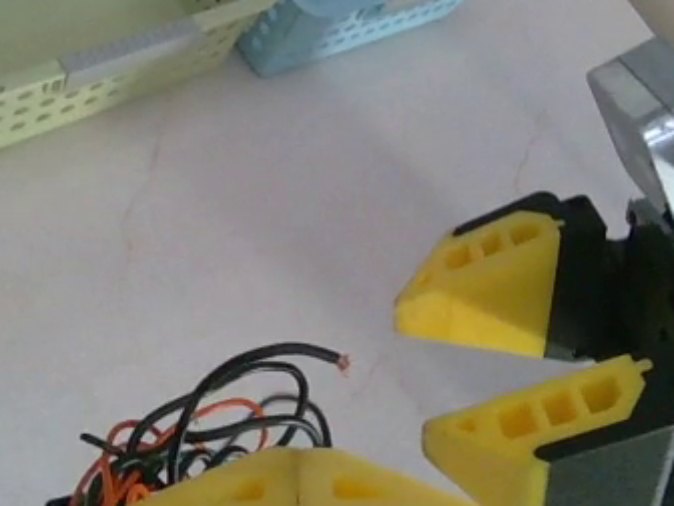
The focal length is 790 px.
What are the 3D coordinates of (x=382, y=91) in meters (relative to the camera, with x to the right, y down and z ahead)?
(0.032, -0.115, 0.559)

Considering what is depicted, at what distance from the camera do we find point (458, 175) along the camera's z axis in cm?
55.6

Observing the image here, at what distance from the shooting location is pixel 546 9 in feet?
2.241

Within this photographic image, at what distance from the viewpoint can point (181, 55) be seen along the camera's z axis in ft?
1.458

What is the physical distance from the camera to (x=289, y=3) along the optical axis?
44.6cm

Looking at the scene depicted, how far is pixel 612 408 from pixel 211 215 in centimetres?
29.1

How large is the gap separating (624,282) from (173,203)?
0.263 meters

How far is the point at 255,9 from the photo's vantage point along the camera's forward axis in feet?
1.405

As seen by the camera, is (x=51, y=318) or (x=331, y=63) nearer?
(x=51, y=318)

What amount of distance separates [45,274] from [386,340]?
0.651 feet

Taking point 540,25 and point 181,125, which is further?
point 540,25

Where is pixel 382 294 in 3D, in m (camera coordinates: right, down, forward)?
(0.027, 0.024, 0.488)

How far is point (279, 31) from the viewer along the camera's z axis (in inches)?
18.53

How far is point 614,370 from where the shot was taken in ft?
0.726

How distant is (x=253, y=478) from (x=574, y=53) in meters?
0.656

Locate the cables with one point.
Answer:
(207, 426)

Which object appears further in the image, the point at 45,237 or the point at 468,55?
the point at 468,55

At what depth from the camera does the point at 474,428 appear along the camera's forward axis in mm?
226
